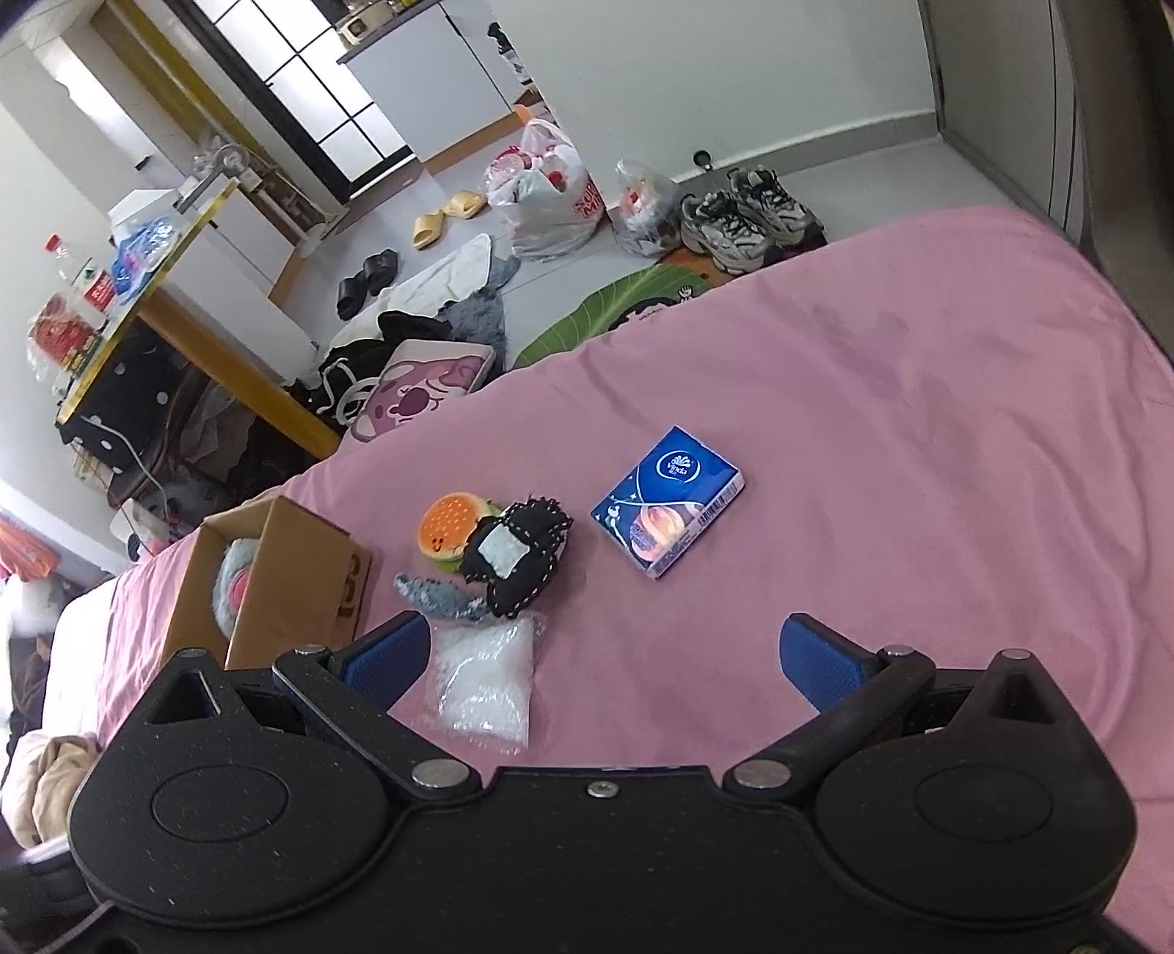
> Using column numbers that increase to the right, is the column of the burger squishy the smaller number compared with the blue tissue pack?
yes
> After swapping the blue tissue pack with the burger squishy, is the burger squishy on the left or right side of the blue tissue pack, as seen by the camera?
right
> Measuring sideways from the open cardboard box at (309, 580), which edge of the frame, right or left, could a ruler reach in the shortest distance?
left
